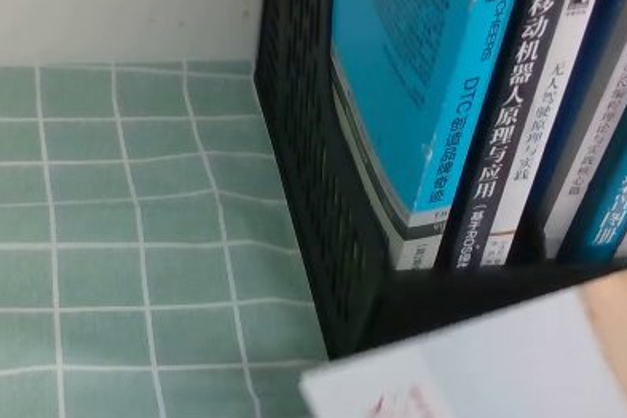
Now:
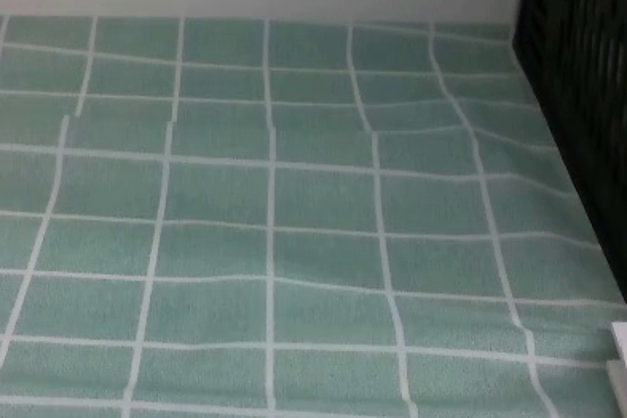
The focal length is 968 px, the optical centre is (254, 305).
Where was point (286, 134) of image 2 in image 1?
[63, 205]
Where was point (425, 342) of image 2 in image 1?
[181, 417]
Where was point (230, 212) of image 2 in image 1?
[21, 297]
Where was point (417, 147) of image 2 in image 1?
[174, 212]
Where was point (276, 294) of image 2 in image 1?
[65, 382]
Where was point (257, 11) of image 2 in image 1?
[27, 57]
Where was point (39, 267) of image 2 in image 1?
out of view
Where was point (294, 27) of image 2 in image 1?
[62, 71]
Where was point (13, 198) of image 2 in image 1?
out of view
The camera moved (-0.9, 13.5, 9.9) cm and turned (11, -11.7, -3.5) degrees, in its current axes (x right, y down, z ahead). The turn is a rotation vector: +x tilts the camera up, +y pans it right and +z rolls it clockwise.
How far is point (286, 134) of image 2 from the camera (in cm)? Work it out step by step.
In image 1: (63, 205)
Lens distortion: small
Without the rotation = (63, 205) rotated by (-11, 11.7, 3.5) degrees = (264, 387)
Shift in y = 387 - 134 = 253 px
Pixels from centre = 387 - 305 = 82 px
Depth = (focal length * move down - pixels from centre * move ahead) / shift = (968 * 13.5 - 82 * 9.9) / 253 = (13068 - 811.8) / 253 = 12256.2 / 253 = 48.4 cm
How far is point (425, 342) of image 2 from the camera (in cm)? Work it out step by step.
In image 1: (181, 417)
Lens distortion: small
Without the rotation = (181, 417) rotated by (-11, 11.7, 3.5) degrees = (368, 615)
Shift in y = 615 - 342 = 273 px
Pixels from centre = 615 - 305 = 310 px
Depth = (focal length * move down - pixels from centre * move ahead) / shift = (968 * 13.5 - 310 * 9.9) / 273 = (13068 - 3069) / 273 = 9999 / 273 = 36.6 cm
